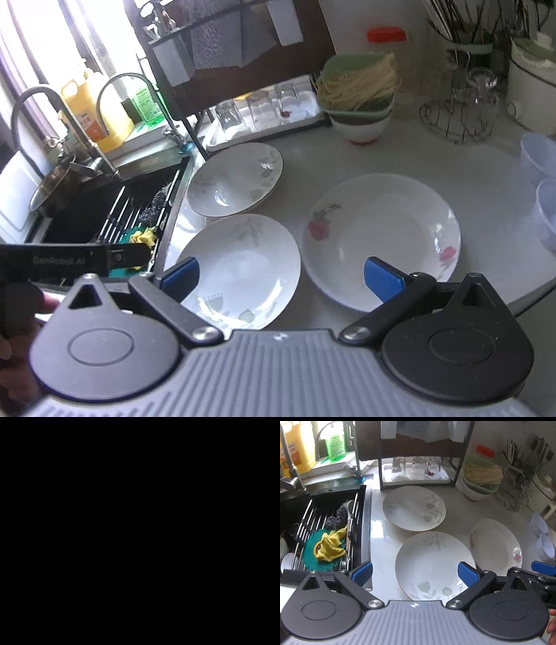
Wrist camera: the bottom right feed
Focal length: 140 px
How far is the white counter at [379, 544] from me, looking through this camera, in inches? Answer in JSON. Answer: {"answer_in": 14}
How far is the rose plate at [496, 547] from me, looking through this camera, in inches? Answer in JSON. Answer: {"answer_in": 15}
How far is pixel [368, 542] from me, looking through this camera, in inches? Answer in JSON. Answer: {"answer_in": 14}
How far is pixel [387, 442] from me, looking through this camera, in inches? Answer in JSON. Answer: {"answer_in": 14}
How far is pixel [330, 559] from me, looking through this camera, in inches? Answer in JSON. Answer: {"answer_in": 14}
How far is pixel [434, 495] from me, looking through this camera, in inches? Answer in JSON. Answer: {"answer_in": 17}
